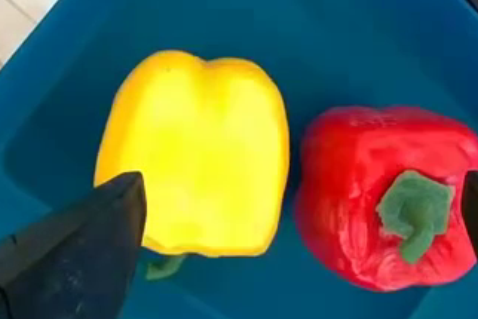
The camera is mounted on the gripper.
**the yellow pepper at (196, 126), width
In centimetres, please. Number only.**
6.6

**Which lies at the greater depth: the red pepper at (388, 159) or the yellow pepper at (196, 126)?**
red pepper

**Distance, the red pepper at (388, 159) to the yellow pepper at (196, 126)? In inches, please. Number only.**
2.9

